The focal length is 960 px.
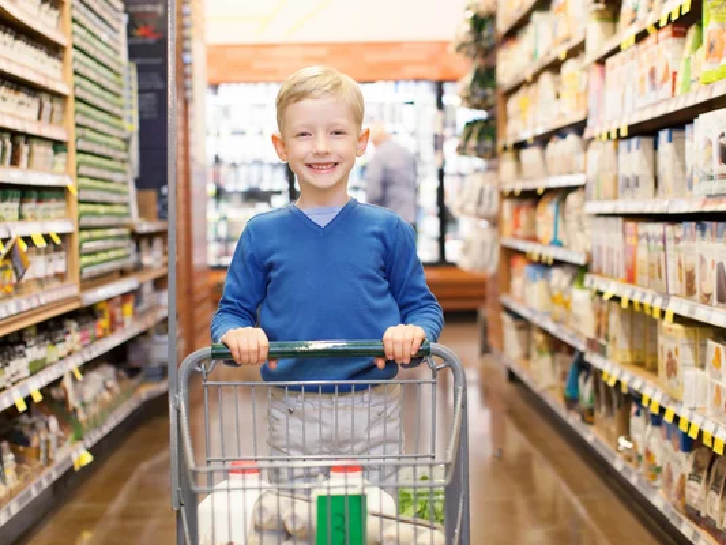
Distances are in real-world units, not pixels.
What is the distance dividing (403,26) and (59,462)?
838cm

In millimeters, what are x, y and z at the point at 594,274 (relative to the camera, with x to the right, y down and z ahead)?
(1101, 10, 4594)

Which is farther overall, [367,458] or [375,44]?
[375,44]

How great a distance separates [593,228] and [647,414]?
104 cm

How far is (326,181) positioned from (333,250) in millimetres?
163

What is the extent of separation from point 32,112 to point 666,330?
2727 millimetres

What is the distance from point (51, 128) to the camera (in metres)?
4.19

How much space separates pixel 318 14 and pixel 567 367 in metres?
6.95

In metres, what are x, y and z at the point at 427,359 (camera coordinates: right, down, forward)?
(0.13, 0.18, 2.02)

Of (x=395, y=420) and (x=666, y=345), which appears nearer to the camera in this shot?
(x=395, y=420)

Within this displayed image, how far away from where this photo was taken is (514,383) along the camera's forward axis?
690cm

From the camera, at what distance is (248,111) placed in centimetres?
1141

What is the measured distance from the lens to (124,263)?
5.41 metres

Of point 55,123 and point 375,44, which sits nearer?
point 55,123

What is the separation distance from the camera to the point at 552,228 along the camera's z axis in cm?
557

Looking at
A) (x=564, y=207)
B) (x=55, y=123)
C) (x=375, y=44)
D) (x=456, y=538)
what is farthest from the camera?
(x=375, y=44)

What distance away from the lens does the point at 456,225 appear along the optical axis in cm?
1149

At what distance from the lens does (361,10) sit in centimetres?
1113

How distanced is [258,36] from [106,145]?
6862 mm

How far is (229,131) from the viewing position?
449 inches

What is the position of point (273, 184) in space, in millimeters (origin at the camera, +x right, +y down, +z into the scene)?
(-1066, -1041, 11411)

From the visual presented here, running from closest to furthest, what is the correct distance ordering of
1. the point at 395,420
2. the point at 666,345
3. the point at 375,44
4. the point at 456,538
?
1. the point at 456,538
2. the point at 395,420
3. the point at 666,345
4. the point at 375,44

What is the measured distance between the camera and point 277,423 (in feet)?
6.98
